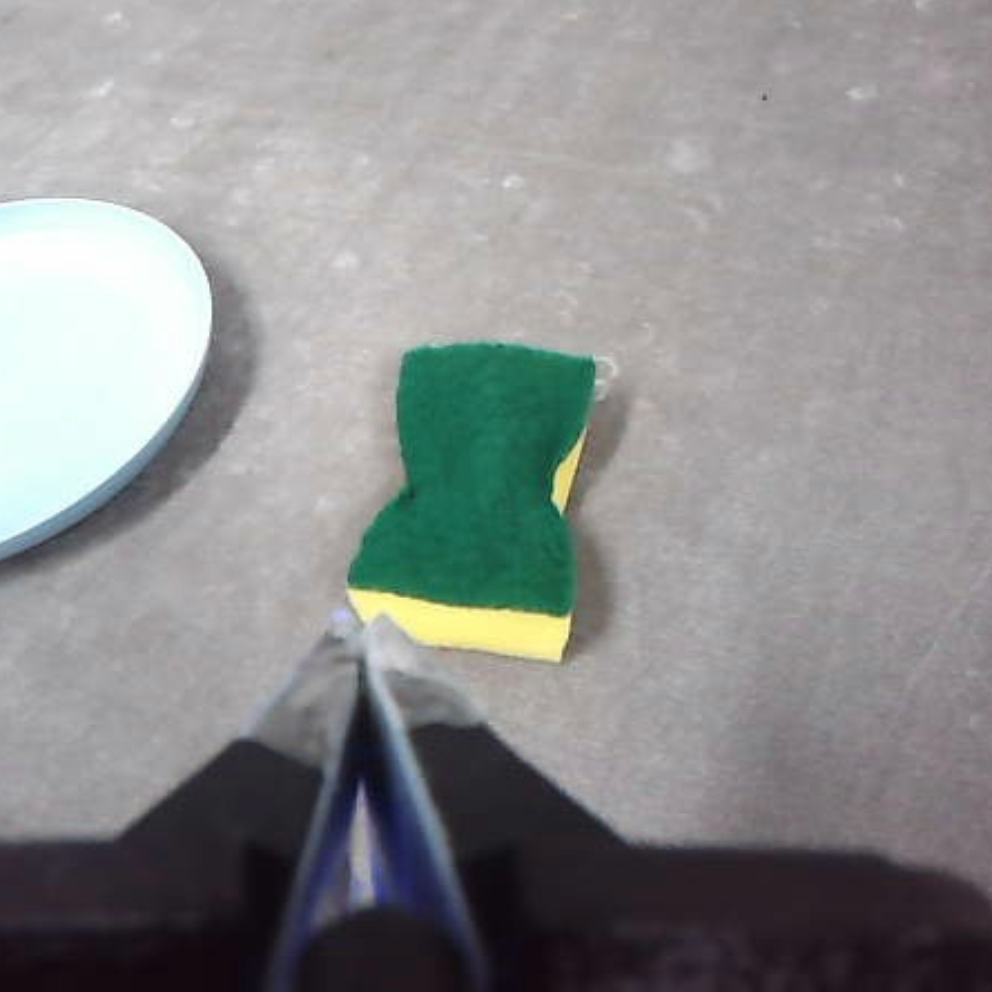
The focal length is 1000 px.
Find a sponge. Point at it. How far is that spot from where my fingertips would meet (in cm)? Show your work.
Where the fingertips would meet: at (362, 648), depth ≈ 13.4 cm
Sponge: at (467, 558), depth ≈ 29.4 cm
Ahead = object depth − fingertip depth = 29.4 − 13.4 = 16.0 cm
Right of the fingertips ≈ 3.1 cm
Down from the fingertips ≈ 0.5 cm
Total distance = √(ahead² + right² + down²) = √(16.0² + 3.1² + 0.5²) = 16.3 cm
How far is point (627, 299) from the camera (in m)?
0.40
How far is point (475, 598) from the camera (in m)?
0.29
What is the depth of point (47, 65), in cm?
59.1
